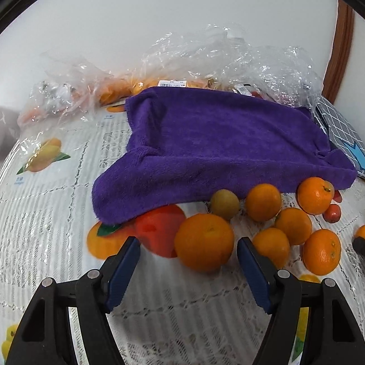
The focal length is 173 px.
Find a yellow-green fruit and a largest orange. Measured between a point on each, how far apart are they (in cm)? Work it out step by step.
Yellow-green fruit: at (224, 203), depth ≈ 13.4 cm
Largest orange: at (204, 242), depth ≈ 10.1 cm
Offset in the image plane ≈ 2.8 cm
Depth offset = 13.4 - 10.1 = 3.3 cm
Straight-line distance = sqrt(offset in the image plane^2 + depth offset^2) = sqrt(2.8^2 + 3.3^2) = 4.3 cm
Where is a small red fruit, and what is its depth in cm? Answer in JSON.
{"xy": [332, 213], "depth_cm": 14.7}
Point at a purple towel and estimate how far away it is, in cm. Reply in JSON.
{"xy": [220, 146], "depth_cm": 20.7}
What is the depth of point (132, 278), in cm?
10.4
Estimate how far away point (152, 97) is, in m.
0.216
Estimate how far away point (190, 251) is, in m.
0.102
